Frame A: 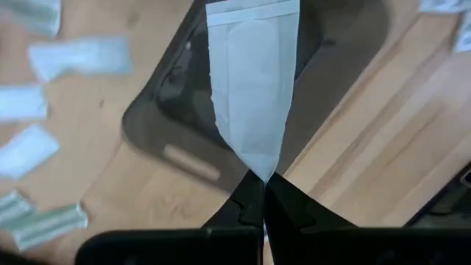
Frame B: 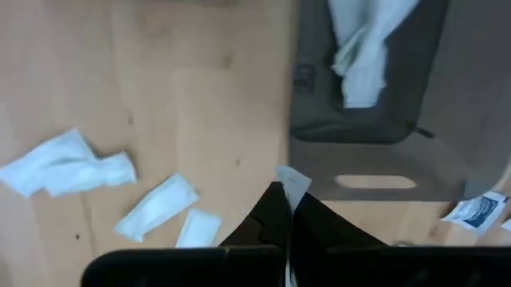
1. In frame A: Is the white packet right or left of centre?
left
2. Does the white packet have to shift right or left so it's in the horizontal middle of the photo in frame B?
left
